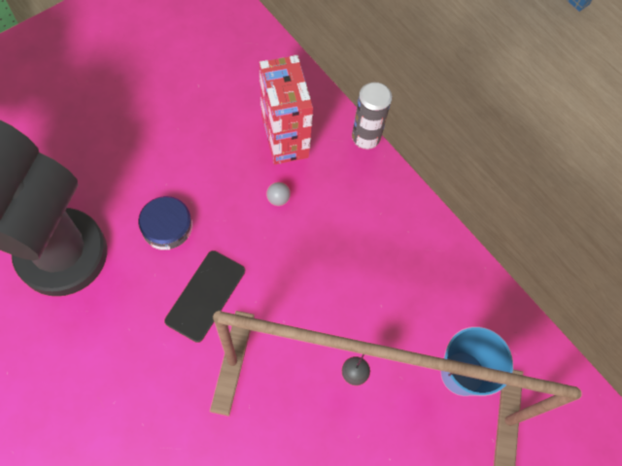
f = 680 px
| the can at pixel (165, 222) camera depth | 110.8 cm |
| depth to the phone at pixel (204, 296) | 109.0 cm |
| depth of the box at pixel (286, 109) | 105.1 cm |
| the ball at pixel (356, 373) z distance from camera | 91.4 cm |
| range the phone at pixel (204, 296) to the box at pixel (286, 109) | 32.3 cm |
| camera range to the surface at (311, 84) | 126.5 cm |
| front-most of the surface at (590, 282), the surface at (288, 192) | the surface at (288, 192) |
